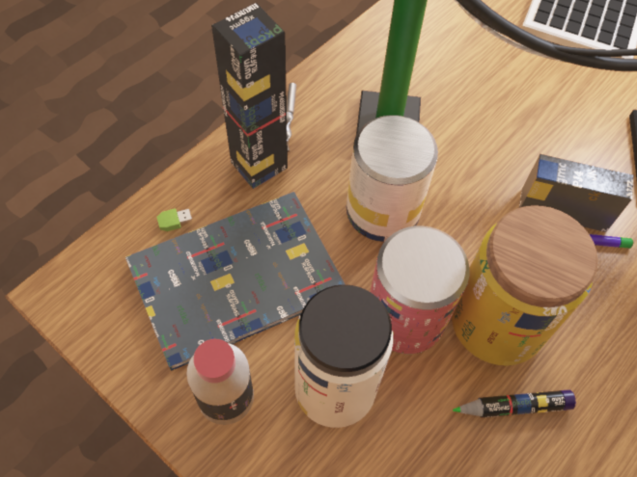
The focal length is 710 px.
Query: What's the camera depth reading for point x=598, y=35? Measure in m. Digits only.
Result: 0.812
Query: Is the marker near x=520, y=404 more distant from the camera than 1.2 m?
Result: No
Query: Please estimate how far the box near x=578, y=191 lies from the jar near x=524, y=284. Measure in m. Digits only.
Result: 0.187
Query: Work out how far the jar near x=524, y=284 is from the camera's viewpoint. Measure in m. Digits only.
Result: 0.516
Query: Is point x=128, y=186 nearer to the camera than point x=390, y=118, or the other way round?
Result: point x=390, y=118
Query: Compare the depth of point x=77, y=223 and the box near x=578, y=191; which is closer to the camera?
Result: box near x=578, y=191
Query: what is distance of point x=537, y=195 to the camera
Measure in m. Digits only.
Result: 0.680
